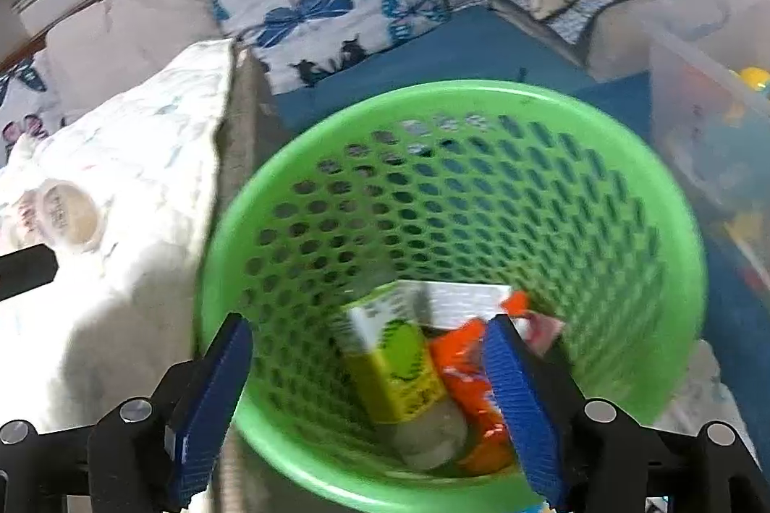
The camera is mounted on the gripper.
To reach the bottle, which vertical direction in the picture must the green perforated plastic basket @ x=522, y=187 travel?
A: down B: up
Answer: A
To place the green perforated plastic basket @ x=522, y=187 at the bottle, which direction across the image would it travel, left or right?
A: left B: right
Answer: A
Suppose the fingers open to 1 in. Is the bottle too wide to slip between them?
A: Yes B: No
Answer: A
